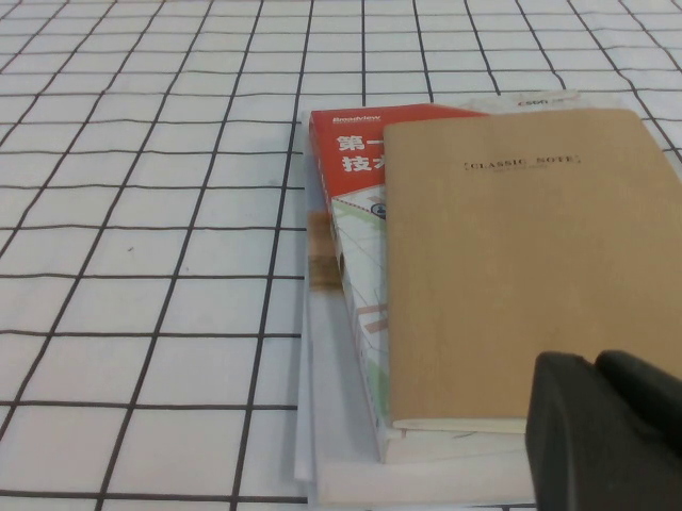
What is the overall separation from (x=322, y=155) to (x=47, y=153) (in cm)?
18.6

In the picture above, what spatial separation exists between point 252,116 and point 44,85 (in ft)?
0.562

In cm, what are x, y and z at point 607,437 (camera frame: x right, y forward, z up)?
(3.3, 7.9, -2.1)

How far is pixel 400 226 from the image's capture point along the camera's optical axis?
305 mm

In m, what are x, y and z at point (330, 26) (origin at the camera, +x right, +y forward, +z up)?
(-0.003, 0.571, 0.210)

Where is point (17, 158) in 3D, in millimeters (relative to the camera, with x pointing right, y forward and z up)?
(-203, 417, 68)

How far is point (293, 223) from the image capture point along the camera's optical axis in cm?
35.9

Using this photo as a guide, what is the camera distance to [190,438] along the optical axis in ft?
0.841

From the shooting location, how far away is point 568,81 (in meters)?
0.479

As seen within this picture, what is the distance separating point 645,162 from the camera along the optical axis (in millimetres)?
328

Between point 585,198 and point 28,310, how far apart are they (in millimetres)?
272

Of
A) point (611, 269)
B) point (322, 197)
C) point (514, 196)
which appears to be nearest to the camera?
point (611, 269)

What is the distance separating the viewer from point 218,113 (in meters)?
0.455

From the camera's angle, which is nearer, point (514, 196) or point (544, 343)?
point (544, 343)

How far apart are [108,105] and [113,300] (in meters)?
0.207

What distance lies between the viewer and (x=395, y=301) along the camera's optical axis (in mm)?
265

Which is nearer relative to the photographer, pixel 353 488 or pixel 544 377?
pixel 544 377

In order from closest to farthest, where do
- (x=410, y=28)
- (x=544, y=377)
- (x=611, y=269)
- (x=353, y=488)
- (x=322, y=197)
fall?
(x=544, y=377)
(x=353, y=488)
(x=611, y=269)
(x=322, y=197)
(x=410, y=28)

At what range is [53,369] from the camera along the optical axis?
0.934ft

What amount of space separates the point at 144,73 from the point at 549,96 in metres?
0.301

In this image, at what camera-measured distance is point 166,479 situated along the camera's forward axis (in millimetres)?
243

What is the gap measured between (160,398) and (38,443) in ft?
0.158

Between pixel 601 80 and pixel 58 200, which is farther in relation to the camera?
pixel 601 80
